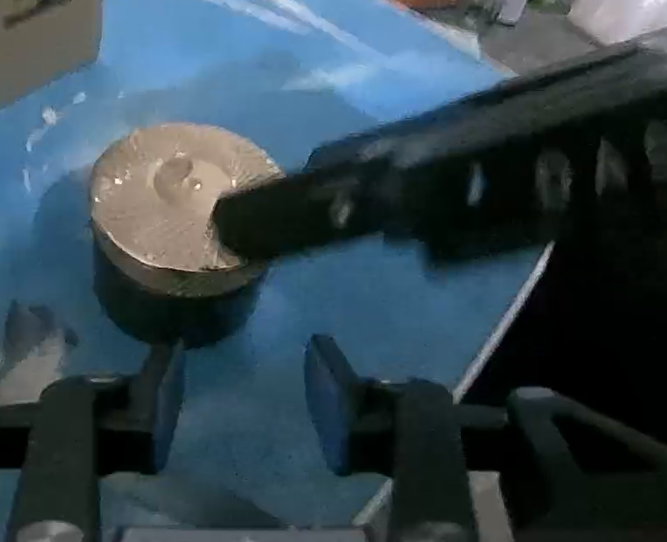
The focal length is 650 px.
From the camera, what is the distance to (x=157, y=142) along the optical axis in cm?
17.8

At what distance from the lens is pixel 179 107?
0.267m

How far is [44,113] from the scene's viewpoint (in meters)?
0.242

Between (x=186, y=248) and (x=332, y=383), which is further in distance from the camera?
(x=186, y=248)

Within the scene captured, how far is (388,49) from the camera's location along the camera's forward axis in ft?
1.097

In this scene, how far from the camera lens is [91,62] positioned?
267 millimetres

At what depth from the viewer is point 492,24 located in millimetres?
1415

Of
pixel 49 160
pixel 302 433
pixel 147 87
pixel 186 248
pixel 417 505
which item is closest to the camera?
pixel 417 505

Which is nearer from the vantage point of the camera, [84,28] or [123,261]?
[123,261]

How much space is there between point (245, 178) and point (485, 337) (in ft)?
0.367

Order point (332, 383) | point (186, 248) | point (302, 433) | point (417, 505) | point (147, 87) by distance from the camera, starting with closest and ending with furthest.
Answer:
point (417, 505) < point (332, 383) < point (186, 248) < point (302, 433) < point (147, 87)

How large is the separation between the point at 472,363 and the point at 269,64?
0.170 meters

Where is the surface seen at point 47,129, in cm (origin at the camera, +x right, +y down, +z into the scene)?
(-11.3, -5.5, 23.8)

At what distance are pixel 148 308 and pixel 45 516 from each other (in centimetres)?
11.4

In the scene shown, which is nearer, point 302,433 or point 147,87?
point 302,433

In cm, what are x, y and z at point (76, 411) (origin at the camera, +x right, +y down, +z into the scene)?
(-3.7, 2.2, 9.1)

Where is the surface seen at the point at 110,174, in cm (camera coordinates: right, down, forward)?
(-6.0, -2.6, 16.8)

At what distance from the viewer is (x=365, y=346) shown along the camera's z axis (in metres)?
0.220

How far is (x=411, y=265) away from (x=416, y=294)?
0.044 ft

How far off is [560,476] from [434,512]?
0.018 m

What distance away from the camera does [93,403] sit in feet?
0.312

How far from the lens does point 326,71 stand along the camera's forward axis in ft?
1.011

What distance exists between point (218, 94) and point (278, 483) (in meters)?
0.172
